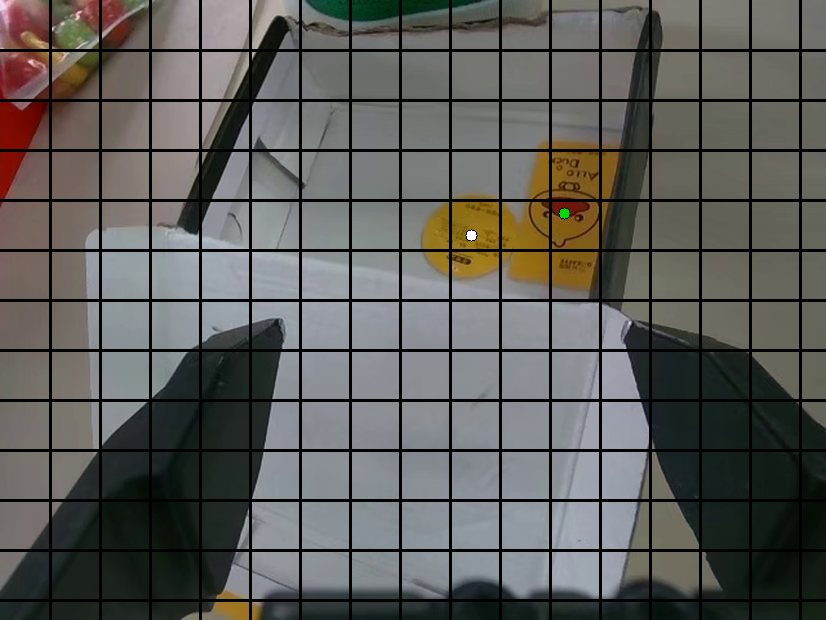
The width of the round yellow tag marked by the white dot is 4.5 cm.
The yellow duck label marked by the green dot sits 23.4 cm from the camera.
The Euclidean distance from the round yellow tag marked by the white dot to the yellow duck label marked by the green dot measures 4.4 cm.
